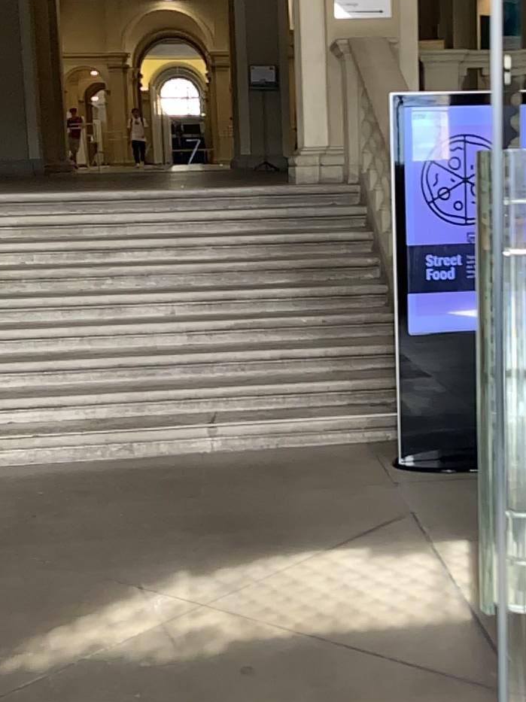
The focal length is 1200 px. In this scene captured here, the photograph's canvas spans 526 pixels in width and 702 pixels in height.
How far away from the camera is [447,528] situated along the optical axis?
4.91 metres

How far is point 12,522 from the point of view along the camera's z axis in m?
5.14

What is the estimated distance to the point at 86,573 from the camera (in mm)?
4522

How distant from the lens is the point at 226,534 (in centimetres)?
491

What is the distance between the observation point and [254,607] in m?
4.14

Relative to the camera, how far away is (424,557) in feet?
15.0
